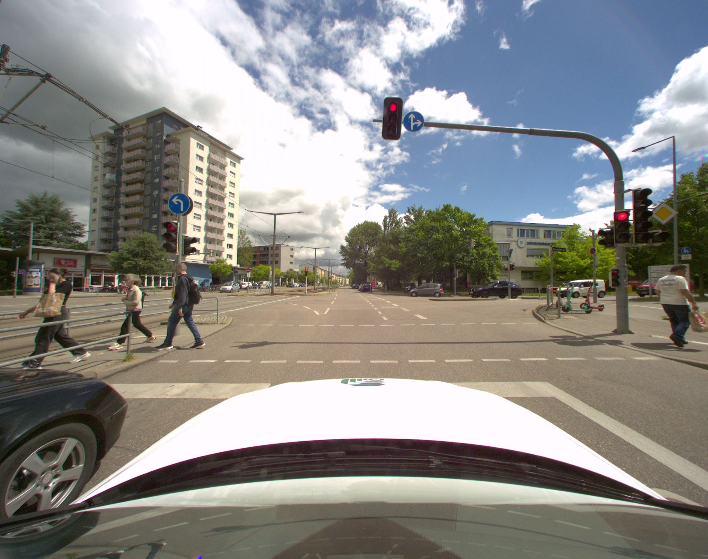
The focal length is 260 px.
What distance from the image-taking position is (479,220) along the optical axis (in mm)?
33103

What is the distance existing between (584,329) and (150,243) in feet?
170

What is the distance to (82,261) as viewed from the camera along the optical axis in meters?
41.6

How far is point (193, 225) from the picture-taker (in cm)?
6103

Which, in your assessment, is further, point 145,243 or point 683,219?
point 145,243

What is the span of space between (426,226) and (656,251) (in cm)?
2135

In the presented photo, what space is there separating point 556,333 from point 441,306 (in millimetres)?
8698

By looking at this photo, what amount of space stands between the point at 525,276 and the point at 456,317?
1515 inches

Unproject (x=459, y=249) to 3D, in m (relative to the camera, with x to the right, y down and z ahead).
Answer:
(11.70, -3.24, 30.94)

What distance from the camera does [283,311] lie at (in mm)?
13565

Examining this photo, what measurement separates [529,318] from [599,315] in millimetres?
2484

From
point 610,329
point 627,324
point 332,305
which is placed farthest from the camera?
point 332,305

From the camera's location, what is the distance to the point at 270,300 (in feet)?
73.9

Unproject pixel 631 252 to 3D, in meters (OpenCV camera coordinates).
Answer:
(41.78, -3.84, 40.59)

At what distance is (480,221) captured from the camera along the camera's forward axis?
3515 cm

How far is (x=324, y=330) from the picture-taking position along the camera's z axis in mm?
8133

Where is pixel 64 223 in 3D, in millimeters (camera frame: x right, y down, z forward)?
(-60497, -11062, 54401)

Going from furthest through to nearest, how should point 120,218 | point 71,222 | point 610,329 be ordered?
point 120,218 → point 71,222 → point 610,329

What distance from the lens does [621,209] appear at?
6907 millimetres

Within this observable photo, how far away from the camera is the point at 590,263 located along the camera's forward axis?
3381 centimetres

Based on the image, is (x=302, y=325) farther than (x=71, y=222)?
No

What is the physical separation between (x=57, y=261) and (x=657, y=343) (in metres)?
61.7
